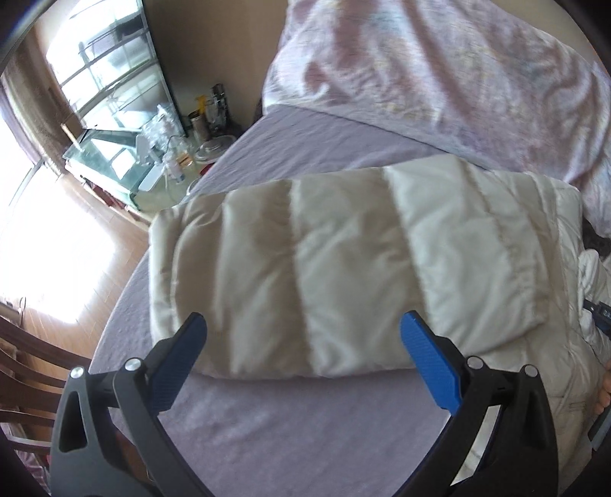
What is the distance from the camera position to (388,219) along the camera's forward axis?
0.192 metres

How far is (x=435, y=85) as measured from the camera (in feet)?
0.735

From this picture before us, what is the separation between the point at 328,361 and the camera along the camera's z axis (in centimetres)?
14.9

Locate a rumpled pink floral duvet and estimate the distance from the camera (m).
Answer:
(458, 76), 0.201 m

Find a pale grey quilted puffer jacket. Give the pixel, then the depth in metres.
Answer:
(343, 259), 0.172 metres

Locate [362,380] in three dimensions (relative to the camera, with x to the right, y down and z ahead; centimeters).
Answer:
(4.4, 10.0, 15.4)

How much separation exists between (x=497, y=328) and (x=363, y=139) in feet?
0.851

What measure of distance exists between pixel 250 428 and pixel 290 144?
0.298m

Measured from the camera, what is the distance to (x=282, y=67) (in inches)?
12.80

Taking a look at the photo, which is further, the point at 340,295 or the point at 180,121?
the point at 180,121

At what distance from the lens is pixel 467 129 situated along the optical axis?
0.241 m

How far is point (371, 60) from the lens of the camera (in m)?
0.245

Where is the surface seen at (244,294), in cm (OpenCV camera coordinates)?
(-4.2, 3.3, 16.1)

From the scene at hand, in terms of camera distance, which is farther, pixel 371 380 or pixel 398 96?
pixel 398 96

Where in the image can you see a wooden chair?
(30, 374)

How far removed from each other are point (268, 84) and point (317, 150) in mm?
239

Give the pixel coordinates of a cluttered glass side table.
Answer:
(160,158)

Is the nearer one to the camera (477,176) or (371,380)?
(371,380)

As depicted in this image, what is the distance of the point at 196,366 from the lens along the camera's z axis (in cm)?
14.4

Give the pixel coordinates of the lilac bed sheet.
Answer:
[290,428]

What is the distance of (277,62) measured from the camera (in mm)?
330

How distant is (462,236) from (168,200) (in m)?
0.733
